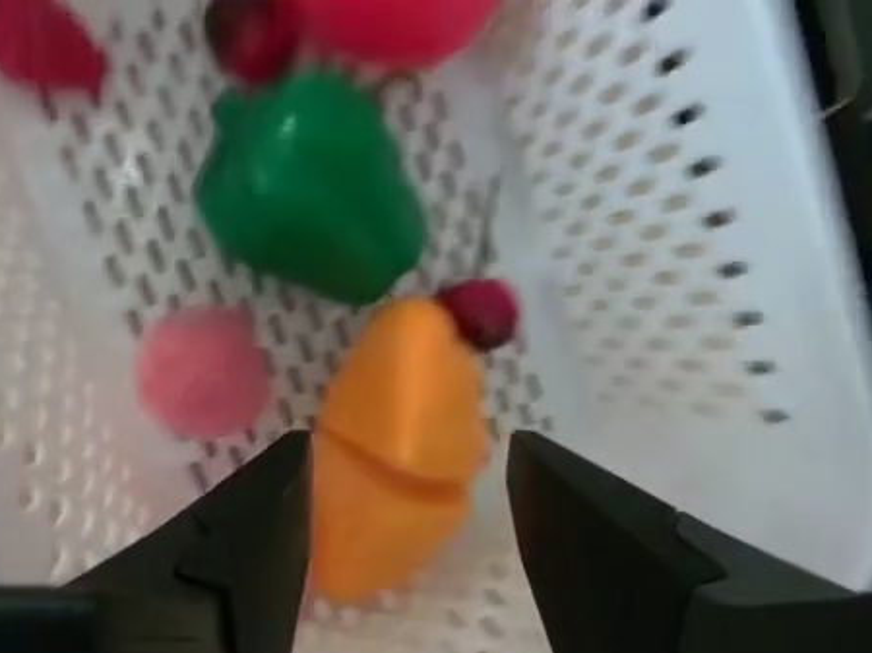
<question>If this photo were flipped horizontally, left to right, would the pink ball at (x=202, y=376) be on the left or right side of the red cherry at (x=483, y=307)?</question>
<answer>right</answer>
<question>If a loop walks image rows from top to bottom, which of the green pepper at (x=307, y=194) or the red cherry at (x=483, y=307) does it hit last?</question>
<answer>the red cherry</answer>
<question>Imagine arms parked at each side of the frame. Which arm, left or right, would need to stretch more to reach the pink ball?</question>
<answer>right</answer>
<question>Placing cropped thumbnails of the red cherry at (x=483, y=307) and the green pepper at (x=307, y=194) side by side in their original left-to-right order, which would be at the left end, the green pepper at (x=307, y=194) or the red cherry at (x=483, y=307)?</question>
<answer>the green pepper</answer>
